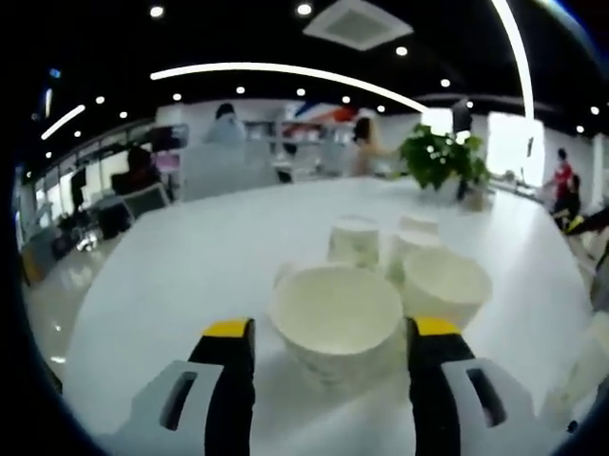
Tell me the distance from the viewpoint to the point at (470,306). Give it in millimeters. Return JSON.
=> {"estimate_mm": 101}
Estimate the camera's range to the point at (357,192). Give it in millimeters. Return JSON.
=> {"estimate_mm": 803}
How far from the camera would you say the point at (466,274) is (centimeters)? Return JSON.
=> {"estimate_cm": 13.6}
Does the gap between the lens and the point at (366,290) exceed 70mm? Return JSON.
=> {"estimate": true}
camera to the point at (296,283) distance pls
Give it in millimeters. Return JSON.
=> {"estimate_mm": 126}
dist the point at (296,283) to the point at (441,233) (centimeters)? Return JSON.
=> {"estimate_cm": 40.3}
